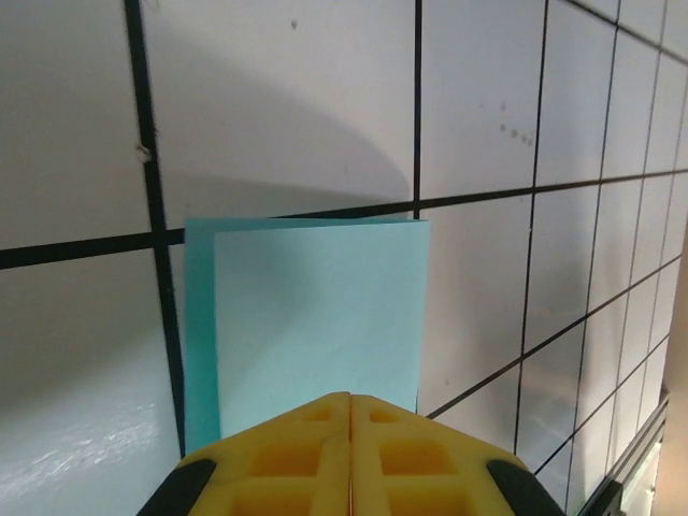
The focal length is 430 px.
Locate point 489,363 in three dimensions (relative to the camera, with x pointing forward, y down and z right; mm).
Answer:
(229, 56, 80)

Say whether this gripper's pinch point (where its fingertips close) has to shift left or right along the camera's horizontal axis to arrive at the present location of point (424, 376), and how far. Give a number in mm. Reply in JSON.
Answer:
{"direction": "right", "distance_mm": 35}

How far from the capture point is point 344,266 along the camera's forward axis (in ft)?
0.465

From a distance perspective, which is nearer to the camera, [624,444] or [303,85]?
[303,85]

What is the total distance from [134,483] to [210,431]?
0.022 metres

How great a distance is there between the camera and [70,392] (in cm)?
9.9

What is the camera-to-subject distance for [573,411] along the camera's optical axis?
1.091 ft

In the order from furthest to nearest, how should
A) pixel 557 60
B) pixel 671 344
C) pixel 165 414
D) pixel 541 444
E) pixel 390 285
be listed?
pixel 671 344, pixel 541 444, pixel 557 60, pixel 390 285, pixel 165 414

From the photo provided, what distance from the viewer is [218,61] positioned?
109mm

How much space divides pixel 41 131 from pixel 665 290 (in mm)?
584

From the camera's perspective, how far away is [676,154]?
0.420 meters

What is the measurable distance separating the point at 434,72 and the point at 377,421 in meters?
0.138

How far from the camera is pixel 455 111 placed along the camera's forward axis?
6.96 inches

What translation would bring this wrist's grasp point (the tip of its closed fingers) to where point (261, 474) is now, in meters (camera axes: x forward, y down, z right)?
(-0.028, -0.001, -0.014)

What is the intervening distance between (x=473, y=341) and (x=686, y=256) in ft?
1.552

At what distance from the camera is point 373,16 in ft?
0.461

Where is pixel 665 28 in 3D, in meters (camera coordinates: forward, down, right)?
(0.337, -0.185, 0.259)

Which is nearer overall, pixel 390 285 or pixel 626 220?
pixel 390 285

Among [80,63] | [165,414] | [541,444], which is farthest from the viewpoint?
[541,444]

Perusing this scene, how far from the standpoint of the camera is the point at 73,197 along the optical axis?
0.305ft

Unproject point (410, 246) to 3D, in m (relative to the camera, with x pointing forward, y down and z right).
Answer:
(0.163, -0.005, 0.026)

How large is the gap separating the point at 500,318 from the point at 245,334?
0.157 meters

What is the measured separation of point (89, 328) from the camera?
0.099 m

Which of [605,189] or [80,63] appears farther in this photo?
[605,189]

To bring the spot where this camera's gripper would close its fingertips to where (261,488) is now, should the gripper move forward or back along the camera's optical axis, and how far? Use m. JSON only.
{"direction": "back", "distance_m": 0.035}

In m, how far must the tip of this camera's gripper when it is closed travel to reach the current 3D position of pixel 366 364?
0.063

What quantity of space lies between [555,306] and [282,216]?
21.9 cm
